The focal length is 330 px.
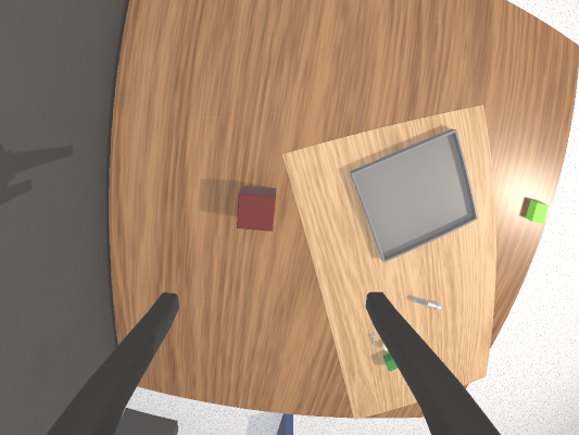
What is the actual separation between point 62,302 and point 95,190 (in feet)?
0.516

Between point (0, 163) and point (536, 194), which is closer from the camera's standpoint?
point (0, 163)

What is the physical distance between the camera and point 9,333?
0.228 metres

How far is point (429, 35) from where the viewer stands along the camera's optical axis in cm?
36.7

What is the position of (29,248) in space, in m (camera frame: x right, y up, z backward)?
(-0.264, -0.030, -0.263)

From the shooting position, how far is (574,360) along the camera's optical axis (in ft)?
5.030

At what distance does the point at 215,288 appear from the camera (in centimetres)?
47.2

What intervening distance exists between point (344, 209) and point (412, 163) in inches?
4.35

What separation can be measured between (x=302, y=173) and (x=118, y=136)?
25.4 cm

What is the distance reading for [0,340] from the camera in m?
0.213

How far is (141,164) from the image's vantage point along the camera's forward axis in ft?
1.350

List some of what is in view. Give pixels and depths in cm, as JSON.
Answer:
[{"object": "cube", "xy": [256, 208], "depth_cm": 39.0}, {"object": "bolt", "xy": [427, 303], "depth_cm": 47.9}, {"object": "tray", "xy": [416, 195], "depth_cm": 43.1}, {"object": "block", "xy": [537, 211], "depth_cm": 42.9}]

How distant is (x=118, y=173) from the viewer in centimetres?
41.4

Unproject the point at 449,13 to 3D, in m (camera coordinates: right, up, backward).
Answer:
(0.221, 0.277, -0.356)

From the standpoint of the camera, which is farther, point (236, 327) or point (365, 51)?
point (236, 327)

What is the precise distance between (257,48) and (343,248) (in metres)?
0.289

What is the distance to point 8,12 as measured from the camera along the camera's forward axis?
16.0cm
